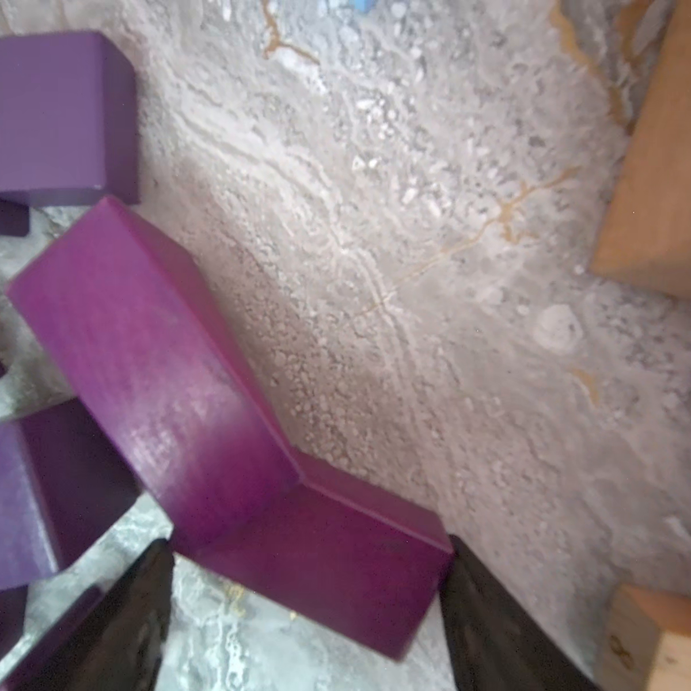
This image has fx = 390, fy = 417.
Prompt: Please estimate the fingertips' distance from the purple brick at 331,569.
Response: 0.5 in

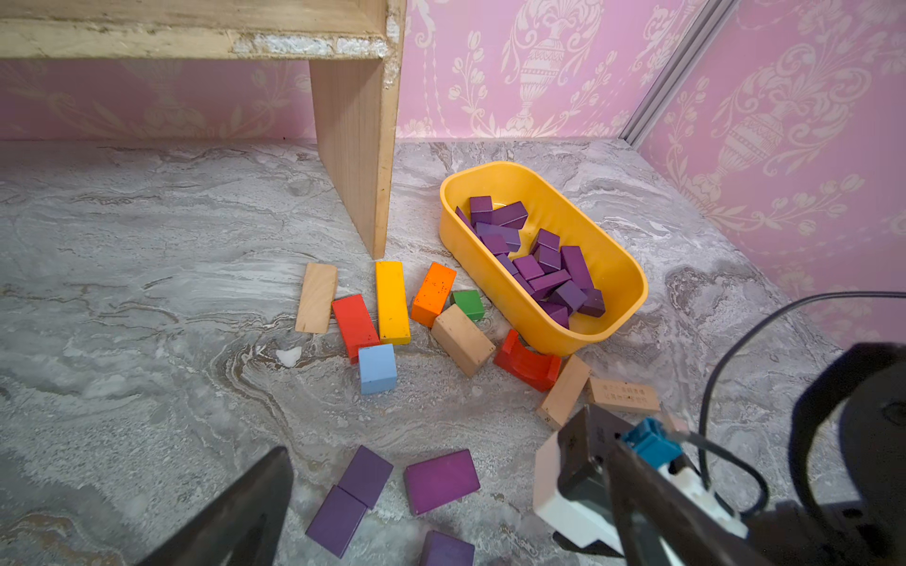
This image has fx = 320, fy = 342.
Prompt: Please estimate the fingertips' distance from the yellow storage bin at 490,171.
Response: 15.2 in

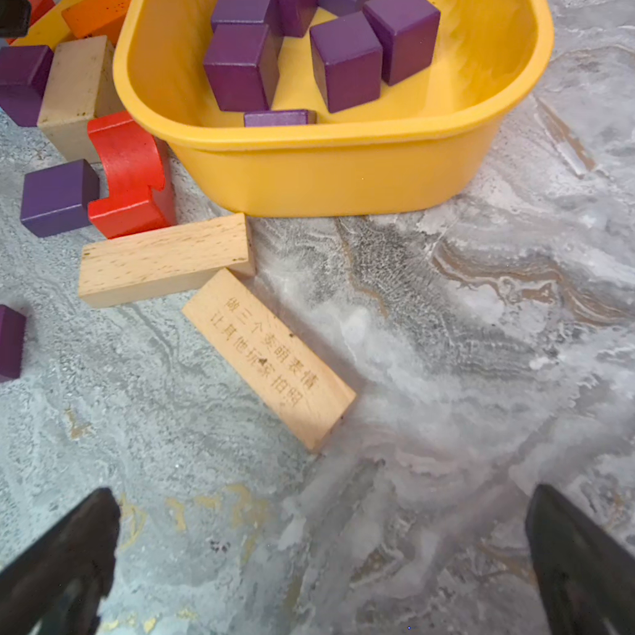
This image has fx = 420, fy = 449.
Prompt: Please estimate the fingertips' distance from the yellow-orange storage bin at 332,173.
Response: 4.2 in

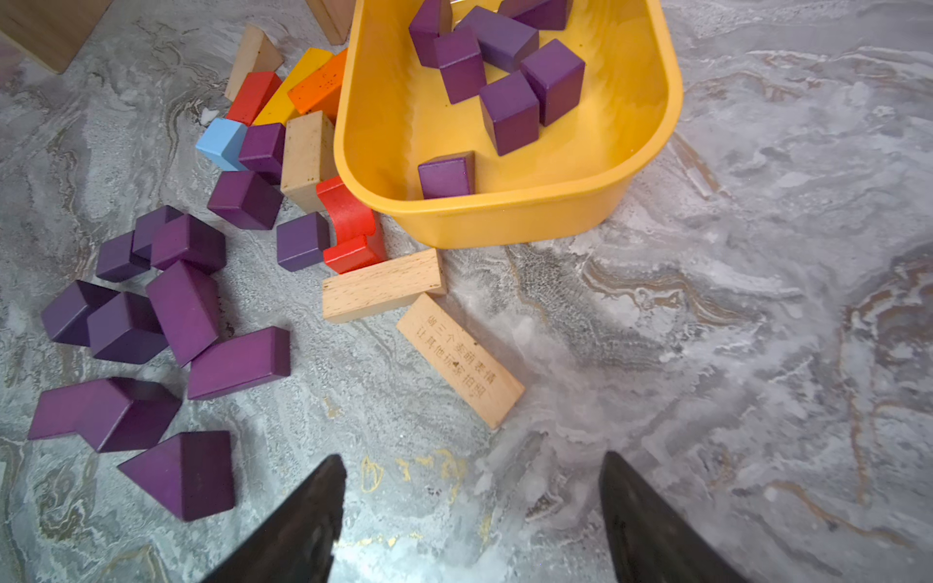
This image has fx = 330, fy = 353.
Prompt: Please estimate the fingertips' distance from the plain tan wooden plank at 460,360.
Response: 3.0 in

